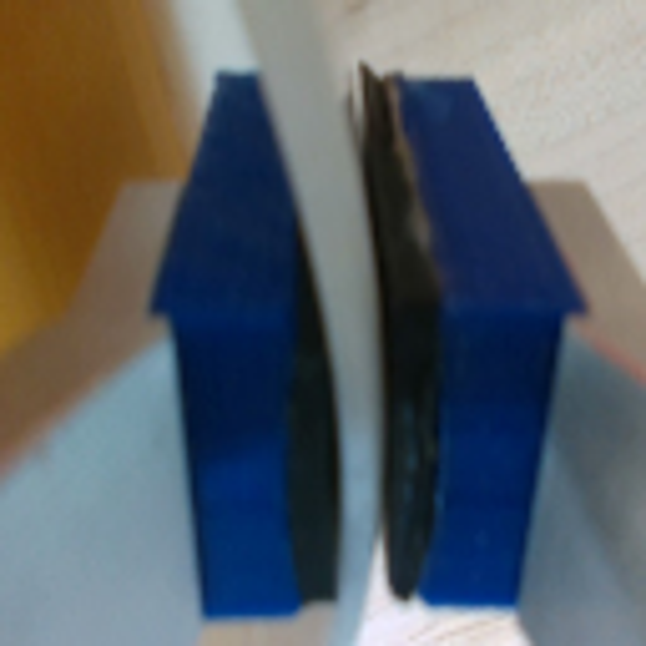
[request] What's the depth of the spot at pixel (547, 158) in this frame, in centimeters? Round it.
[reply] Approx. 14 cm
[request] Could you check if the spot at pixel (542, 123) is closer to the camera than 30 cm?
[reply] Yes
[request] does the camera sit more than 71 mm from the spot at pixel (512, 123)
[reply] Yes
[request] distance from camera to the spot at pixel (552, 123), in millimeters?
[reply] Approx. 141 mm
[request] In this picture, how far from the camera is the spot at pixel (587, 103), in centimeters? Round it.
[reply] Approx. 14 cm
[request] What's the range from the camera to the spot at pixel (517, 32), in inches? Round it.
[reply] Approx. 5 in
